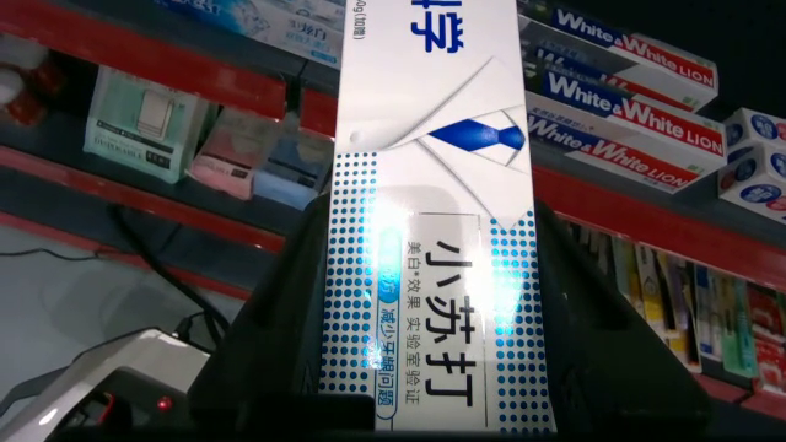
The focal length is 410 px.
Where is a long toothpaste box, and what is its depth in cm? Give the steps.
Location: (626, 134)
Endpoints: (606, 169), (633, 95)
Size in pixels = sqrt((633 - 606)^2 + (169 - 95)^2) = 79 px
Physical size: about 6.3 cm
Depth = focal length * physical size / size in pixels = 410 * 6.3 / 79 = 32.7 cm
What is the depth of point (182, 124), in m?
0.708
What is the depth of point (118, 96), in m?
0.700
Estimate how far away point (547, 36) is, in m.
0.352
